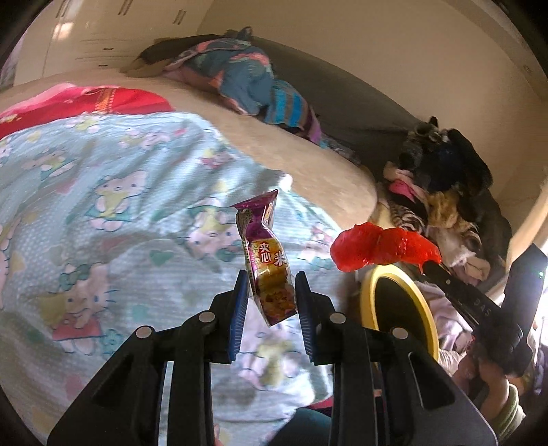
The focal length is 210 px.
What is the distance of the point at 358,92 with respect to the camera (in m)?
1.283

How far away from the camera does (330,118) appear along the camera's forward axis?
4.624 ft

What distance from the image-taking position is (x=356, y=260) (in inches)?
8.72

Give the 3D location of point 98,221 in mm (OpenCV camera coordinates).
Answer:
(-214, -5, 194)

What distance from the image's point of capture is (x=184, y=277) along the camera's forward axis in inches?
7.77

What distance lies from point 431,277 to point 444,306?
718mm

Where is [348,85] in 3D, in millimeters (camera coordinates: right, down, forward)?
(591, -1094, 1300)

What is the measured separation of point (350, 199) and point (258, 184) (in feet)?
1.385

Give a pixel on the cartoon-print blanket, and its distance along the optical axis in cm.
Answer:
(103,212), 20.3 cm

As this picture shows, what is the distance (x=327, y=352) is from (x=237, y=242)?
0.241m

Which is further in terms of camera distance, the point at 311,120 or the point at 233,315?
the point at 311,120

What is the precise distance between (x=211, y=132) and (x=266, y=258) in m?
0.506

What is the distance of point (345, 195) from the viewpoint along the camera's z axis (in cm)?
70.0

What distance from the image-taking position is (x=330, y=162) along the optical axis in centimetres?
95.4

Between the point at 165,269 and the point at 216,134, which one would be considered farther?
the point at 216,134

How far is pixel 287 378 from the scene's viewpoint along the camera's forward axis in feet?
0.590

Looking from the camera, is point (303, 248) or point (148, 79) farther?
point (148, 79)

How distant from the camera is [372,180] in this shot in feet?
3.838
